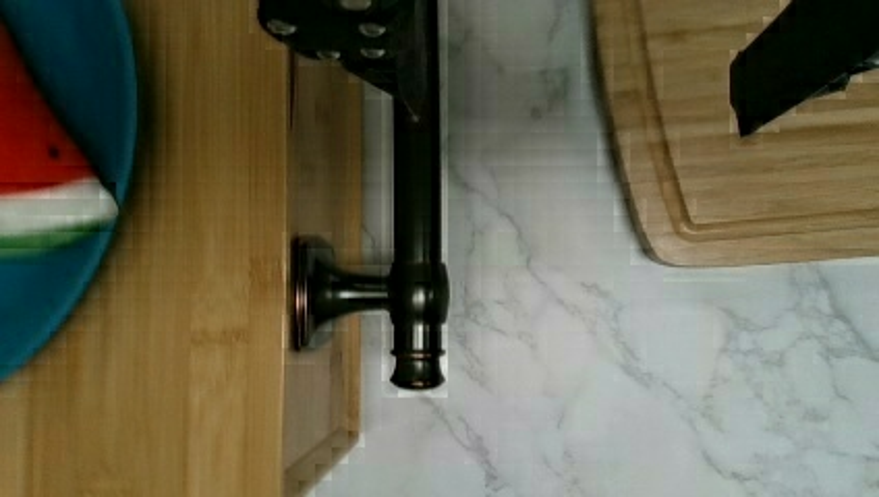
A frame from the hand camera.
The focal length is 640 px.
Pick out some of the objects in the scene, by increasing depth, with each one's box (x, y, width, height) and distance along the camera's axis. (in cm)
- watermelon slice: [0, 23, 118, 234], 21.0 cm
- blue plate: [0, 0, 137, 381], 24.0 cm
- wooden drawer: [0, 0, 361, 497], 24.5 cm
- wooden cutting board: [593, 0, 286, 265], 33.6 cm

